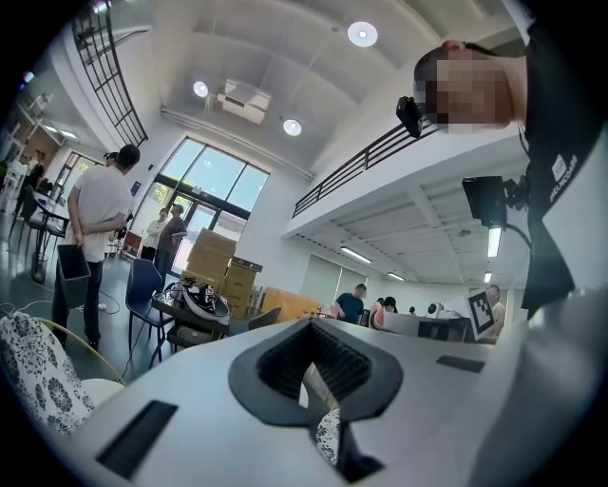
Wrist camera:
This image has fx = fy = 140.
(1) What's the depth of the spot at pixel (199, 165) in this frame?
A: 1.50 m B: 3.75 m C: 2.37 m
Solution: B
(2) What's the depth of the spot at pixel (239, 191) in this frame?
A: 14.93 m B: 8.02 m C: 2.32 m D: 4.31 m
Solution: D
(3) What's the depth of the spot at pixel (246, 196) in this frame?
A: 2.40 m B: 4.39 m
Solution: B
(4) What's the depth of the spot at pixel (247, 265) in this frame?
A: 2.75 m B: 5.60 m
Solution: A
